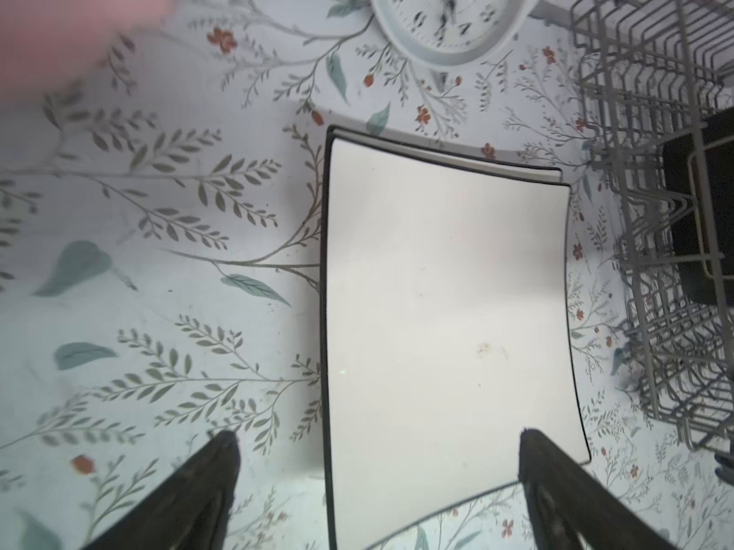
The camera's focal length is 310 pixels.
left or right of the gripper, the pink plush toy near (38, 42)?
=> Left.
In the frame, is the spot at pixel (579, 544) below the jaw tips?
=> Yes.
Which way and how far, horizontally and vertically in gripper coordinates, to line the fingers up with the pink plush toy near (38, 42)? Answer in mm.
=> 145 mm to the left, 112 mm up.
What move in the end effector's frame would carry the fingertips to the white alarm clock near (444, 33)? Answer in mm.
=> 46 mm to the right, 131 mm up, 195 mm forward.
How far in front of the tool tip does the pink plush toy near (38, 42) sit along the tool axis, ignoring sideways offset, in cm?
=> 9.9 cm.
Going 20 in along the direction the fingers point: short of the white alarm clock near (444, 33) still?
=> No.
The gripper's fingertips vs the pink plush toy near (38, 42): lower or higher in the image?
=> Lower.
